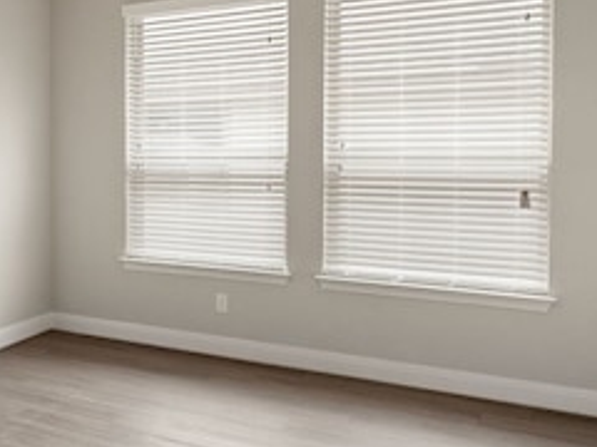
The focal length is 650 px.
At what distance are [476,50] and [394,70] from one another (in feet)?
1.42

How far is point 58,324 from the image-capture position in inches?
187

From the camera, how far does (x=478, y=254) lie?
3832 millimetres

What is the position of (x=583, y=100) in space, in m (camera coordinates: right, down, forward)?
(1.38, -0.64, 3.58)

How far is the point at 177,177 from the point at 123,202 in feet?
1.51

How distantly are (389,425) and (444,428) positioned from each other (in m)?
0.25

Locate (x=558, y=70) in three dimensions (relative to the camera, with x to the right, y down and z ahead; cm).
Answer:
(128, -80, 359)

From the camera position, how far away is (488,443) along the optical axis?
132 inches

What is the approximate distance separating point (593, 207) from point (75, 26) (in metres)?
3.43

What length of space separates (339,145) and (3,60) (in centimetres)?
231

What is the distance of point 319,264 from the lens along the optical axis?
4106 millimetres

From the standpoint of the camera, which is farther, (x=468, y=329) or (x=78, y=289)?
(x=78, y=289)

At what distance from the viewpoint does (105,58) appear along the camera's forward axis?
4.41 metres

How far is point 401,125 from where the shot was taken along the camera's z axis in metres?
3.87

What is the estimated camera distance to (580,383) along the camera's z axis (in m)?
3.77

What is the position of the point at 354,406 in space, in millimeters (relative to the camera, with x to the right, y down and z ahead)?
(245, 933, 3674)

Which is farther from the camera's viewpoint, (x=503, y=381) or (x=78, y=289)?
(x=78, y=289)

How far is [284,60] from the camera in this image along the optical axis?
4.05 metres

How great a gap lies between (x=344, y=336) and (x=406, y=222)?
78 centimetres

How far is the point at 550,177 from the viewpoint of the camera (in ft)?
12.0
